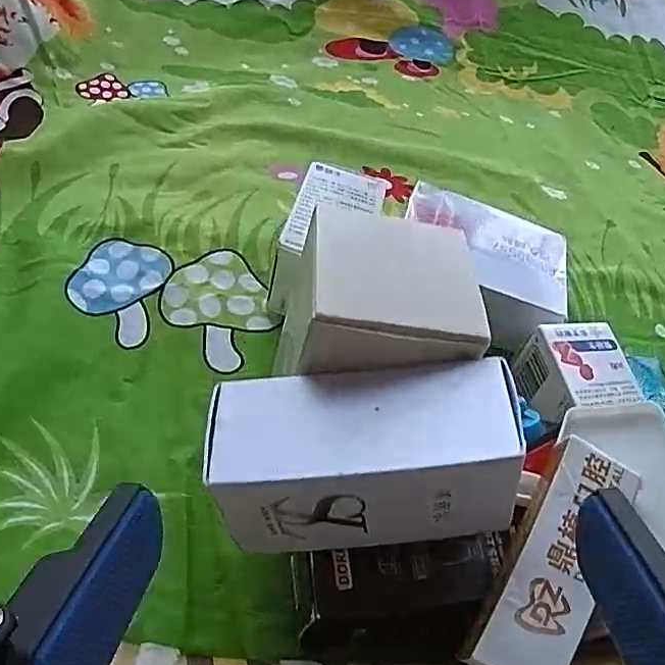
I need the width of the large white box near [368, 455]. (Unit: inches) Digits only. 2
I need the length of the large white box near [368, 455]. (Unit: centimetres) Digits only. 8
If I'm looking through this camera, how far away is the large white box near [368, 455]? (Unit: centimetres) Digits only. 16
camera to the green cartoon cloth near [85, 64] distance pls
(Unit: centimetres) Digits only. 37
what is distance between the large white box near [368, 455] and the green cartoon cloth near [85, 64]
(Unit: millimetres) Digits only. 356
